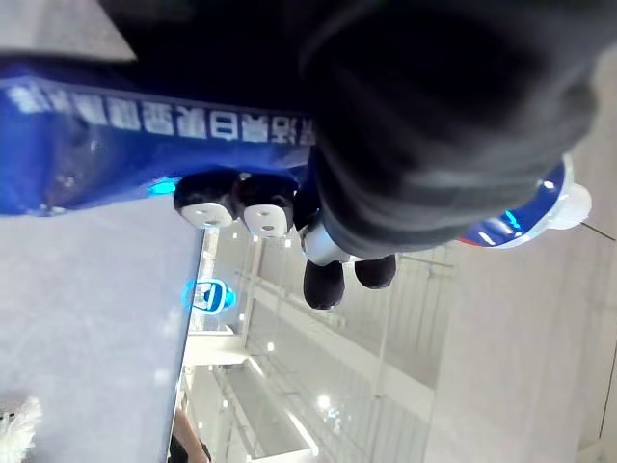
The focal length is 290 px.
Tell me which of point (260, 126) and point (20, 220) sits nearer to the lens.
point (260, 126)

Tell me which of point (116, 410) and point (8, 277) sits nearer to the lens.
point (8, 277)

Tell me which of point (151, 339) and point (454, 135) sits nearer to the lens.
point (454, 135)

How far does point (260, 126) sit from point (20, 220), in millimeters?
381

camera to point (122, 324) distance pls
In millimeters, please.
356

